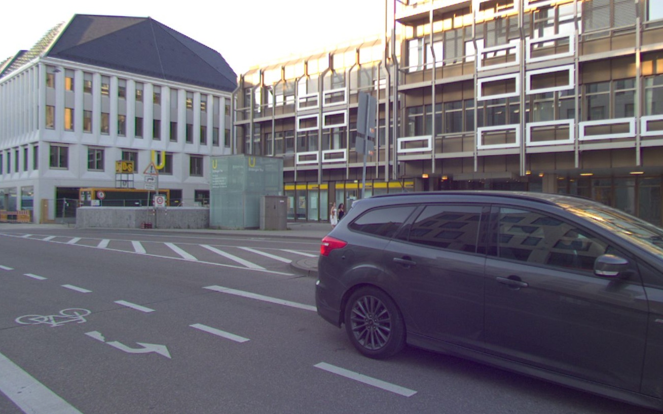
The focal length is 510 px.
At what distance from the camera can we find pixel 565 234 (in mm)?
4427

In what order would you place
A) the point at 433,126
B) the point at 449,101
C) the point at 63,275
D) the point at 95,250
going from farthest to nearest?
the point at 433,126 > the point at 449,101 > the point at 95,250 > the point at 63,275

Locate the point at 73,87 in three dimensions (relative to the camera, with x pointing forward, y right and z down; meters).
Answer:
(43.85, -21.86, -9.94)

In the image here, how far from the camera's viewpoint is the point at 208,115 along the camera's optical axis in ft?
173

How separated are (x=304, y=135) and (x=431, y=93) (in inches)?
626

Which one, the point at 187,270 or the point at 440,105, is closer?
the point at 187,270

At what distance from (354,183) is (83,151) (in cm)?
2382

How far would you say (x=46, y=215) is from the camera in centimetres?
4212

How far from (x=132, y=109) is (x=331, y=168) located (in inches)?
882

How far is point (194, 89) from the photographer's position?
5146 cm

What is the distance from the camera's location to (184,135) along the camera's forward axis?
51.0 metres

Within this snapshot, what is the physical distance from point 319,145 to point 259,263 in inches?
1008

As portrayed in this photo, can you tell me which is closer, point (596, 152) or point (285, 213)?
point (596, 152)

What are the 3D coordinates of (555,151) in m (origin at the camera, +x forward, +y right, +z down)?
(23.39, 10.58, -2.54)

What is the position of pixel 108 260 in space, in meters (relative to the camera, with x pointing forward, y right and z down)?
(11.94, -5.12, 1.21)

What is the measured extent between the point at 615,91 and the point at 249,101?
98.9 feet

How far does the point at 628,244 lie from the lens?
3241 mm

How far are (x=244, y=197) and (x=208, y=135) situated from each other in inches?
1060

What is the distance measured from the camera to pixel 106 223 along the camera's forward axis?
29.9 metres

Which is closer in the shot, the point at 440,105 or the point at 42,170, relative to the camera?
the point at 440,105

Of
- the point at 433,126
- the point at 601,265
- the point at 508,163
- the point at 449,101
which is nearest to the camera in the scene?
the point at 601,265

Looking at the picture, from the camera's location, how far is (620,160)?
73.8 ft

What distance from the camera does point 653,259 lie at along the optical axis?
3054 millimetres
